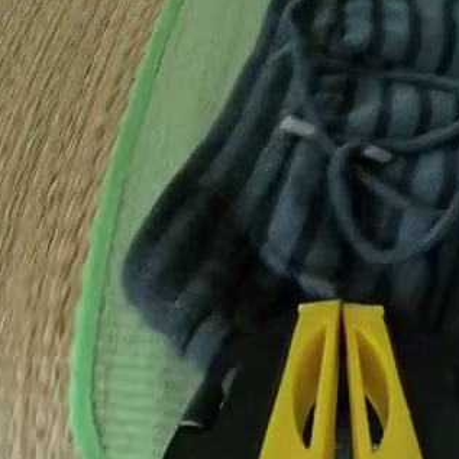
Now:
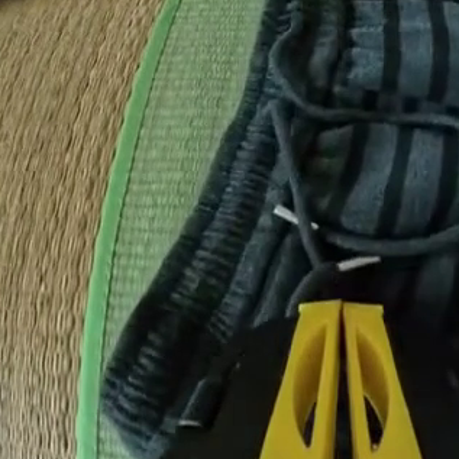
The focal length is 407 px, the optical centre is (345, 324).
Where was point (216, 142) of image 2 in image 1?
[229, 76]
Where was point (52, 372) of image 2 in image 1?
[56, 261]
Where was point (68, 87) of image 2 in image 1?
[90, 24]
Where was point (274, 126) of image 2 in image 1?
[286, 63]
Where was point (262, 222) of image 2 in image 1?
[276, 130]
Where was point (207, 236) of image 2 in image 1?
[228, 138]
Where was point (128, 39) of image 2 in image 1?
out of view
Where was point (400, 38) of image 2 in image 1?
[384, 14]
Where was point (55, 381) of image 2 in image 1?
[59, 269]
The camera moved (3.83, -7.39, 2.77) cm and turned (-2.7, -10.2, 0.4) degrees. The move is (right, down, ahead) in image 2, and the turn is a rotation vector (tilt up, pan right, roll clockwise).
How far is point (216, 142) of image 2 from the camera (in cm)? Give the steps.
Same point in image 1: (229, 76)
Lens distortion: too large to triangulate
Estimated depth ≈ 21.6 cm
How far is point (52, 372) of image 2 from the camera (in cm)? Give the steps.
Same point in image 1: (56, 261)
Lens distortion: too large to triangulate
Estimated depth ≈ 19.9 cm
